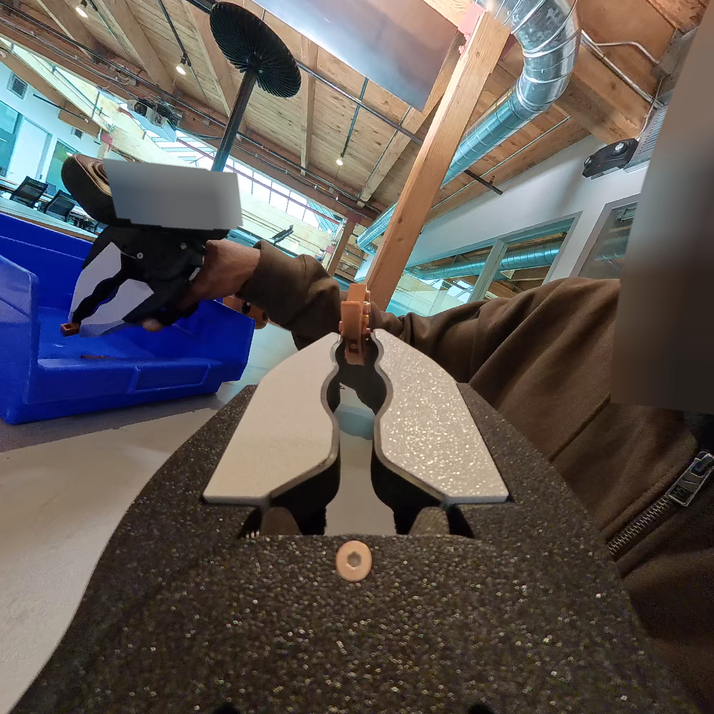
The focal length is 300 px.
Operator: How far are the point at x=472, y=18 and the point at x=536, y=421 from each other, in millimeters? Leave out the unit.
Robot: 2512
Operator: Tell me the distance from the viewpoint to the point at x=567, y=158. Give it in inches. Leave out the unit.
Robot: 102.5
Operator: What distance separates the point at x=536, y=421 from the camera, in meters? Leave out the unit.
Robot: 0.309
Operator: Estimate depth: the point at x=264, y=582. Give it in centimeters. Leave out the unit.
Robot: 4.7
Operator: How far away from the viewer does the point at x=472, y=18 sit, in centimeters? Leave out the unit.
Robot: 172.7
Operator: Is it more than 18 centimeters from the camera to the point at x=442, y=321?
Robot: yes
